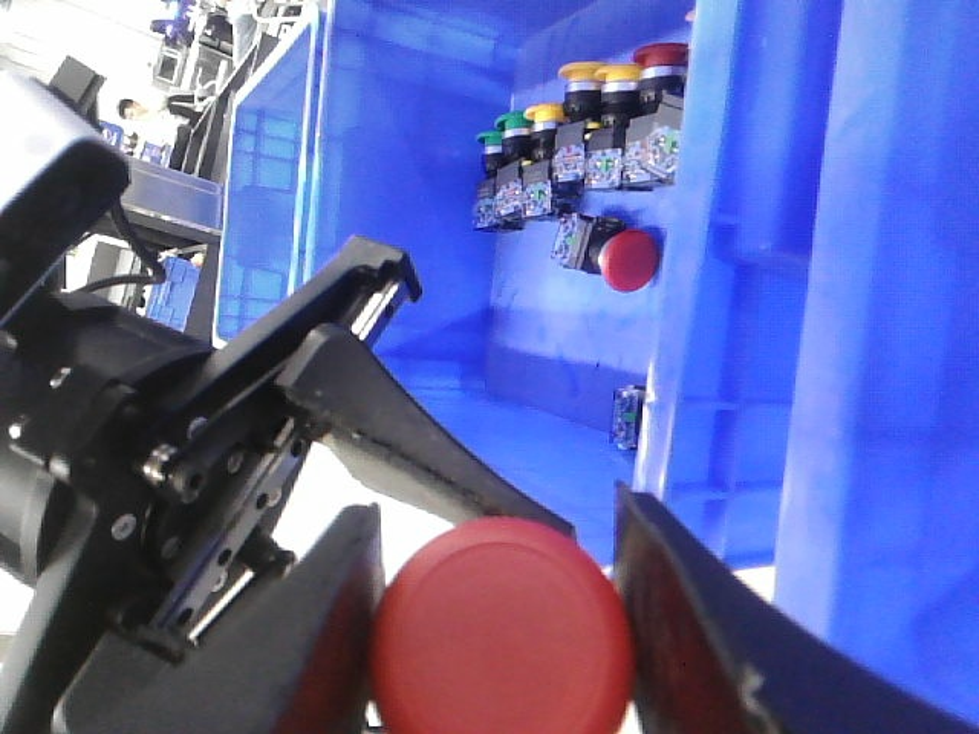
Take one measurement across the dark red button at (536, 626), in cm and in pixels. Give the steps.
Actual size ≈ 3.4 cm
Opposite edges: (375, 626), (627, 626)
Size in the image = 627 − 375 = 252 px
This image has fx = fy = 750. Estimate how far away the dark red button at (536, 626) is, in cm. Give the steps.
Depth = focal length × actual size ÷ size in the image = 750 × 3.4 ÷ 252 = 10.1 cm
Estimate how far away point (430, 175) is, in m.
0.610
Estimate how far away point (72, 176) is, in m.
0.162
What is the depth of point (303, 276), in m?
0.574
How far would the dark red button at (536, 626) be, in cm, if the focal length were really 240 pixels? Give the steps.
Depth = focal length × actual size ÷ size in the image = 240 × 3.4 ÷ 252 = 3.2 cm
